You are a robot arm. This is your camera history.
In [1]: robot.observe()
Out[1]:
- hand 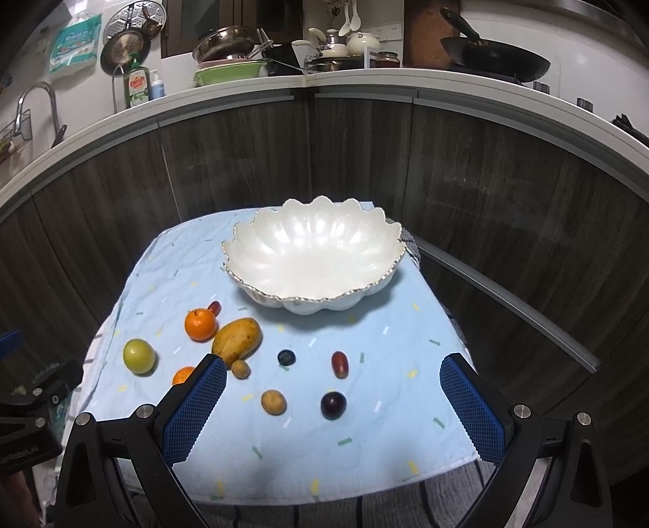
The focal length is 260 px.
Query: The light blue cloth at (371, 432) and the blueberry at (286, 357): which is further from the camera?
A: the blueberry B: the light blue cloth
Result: A: the blueberry
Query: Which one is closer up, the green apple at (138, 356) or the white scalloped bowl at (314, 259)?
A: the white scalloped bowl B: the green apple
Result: B: the green apple
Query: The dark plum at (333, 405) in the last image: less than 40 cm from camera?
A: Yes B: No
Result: A: Yes
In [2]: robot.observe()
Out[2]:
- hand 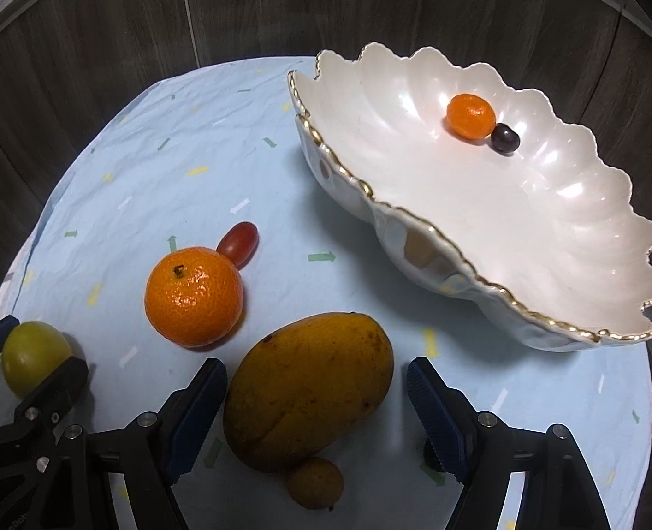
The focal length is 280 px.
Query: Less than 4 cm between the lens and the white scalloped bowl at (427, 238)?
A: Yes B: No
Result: B: No
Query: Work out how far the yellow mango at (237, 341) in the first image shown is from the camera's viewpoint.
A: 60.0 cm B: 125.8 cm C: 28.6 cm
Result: C: 28.6 cm
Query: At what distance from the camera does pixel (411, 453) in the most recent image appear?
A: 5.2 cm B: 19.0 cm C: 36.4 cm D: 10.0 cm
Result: D: 10.0 cm
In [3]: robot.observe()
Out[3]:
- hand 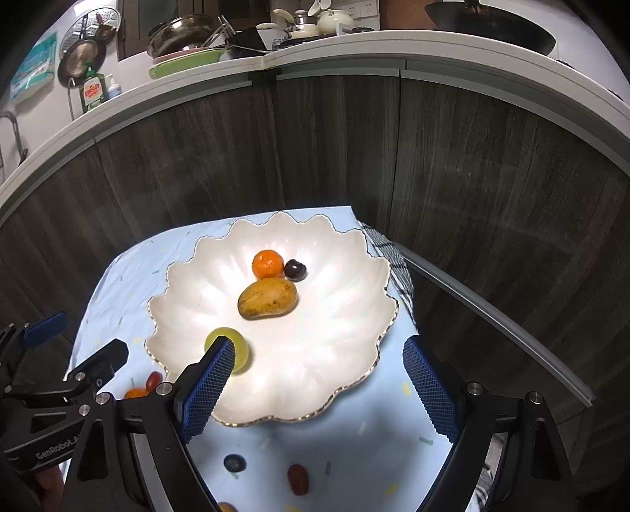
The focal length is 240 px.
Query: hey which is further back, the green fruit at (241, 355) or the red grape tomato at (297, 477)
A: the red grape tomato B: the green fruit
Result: B: the green fruit
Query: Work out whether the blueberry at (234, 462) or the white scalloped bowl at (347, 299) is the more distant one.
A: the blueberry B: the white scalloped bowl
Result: B: the white scalloped bowl
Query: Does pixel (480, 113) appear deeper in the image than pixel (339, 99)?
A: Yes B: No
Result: B: No
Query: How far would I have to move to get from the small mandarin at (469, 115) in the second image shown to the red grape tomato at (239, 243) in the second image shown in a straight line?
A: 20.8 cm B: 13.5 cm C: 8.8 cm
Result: A: 20.8 cm
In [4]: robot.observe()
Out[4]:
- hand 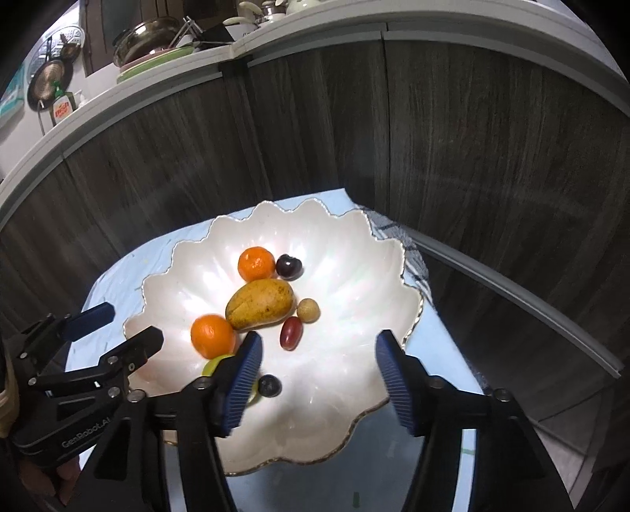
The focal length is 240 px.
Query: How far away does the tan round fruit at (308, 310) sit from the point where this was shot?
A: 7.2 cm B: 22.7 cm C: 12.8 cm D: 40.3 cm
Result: B: 22.7 cm
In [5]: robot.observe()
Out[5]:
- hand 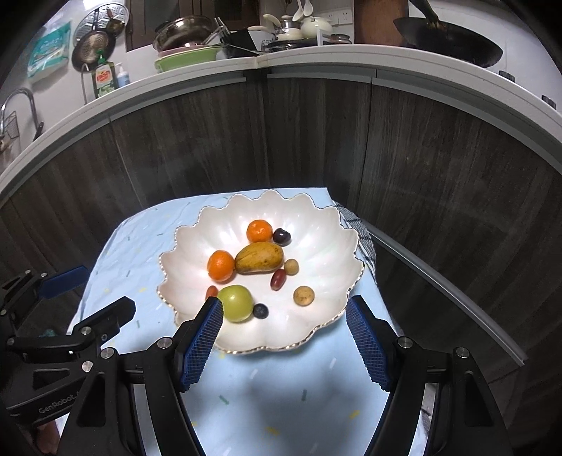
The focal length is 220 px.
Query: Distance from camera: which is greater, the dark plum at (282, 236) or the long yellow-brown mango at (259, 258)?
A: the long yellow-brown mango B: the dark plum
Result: B: the dark plum
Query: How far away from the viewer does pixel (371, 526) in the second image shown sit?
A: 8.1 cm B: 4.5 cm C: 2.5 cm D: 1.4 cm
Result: A: 8.1 cm
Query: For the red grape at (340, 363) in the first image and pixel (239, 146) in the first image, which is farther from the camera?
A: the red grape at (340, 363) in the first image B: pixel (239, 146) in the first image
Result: B: pixel (239, 146) in the first image
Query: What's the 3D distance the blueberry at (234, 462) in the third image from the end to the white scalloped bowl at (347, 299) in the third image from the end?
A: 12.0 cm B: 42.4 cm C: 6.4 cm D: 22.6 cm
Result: D: 22.6 cm
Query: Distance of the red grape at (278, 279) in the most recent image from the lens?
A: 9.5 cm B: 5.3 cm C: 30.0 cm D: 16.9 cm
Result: C: 30.0 cm
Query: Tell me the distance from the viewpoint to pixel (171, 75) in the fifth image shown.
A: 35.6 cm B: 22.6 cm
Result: A: 35.6 cm
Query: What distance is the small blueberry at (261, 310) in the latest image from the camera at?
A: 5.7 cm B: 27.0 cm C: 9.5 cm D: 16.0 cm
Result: B: 27.0 cm
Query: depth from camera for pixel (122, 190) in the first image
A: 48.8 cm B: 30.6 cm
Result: A: 48.8 cm
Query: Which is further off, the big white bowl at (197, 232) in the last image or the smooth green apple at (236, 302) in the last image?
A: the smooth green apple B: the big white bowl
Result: B: the big white bowl
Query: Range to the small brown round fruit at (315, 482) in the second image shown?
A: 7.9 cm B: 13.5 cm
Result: A: 7.9 cm
